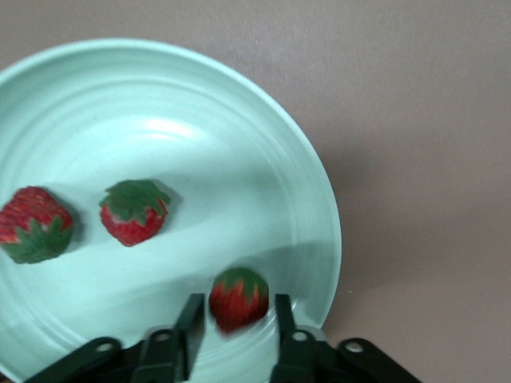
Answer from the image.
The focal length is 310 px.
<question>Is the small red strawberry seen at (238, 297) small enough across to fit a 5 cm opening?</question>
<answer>Yes</answer>
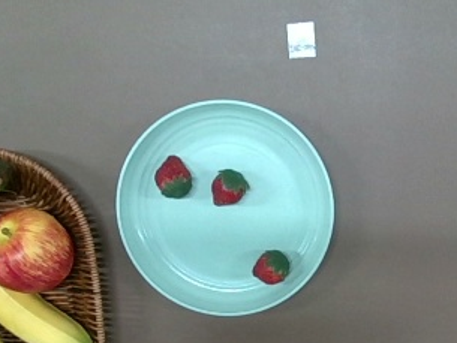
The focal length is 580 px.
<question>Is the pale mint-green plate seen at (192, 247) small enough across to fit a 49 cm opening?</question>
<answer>Yes</answer>
